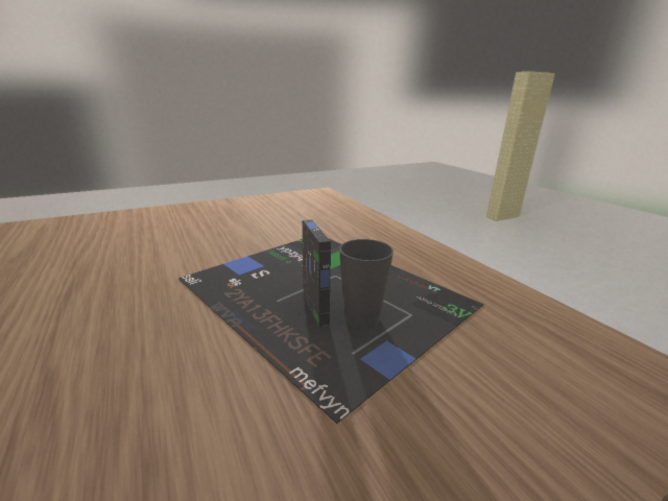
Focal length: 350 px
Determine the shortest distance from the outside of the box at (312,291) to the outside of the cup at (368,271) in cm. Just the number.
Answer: 1.3
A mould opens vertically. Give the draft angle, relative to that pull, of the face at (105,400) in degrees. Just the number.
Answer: 90
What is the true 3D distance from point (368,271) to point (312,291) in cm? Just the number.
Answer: 9.2
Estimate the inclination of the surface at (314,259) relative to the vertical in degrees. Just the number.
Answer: 0
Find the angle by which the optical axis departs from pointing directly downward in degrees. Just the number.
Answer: 66
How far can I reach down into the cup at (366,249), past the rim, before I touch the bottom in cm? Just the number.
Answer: 9.7
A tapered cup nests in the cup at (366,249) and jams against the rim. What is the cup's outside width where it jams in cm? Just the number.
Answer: 6.2
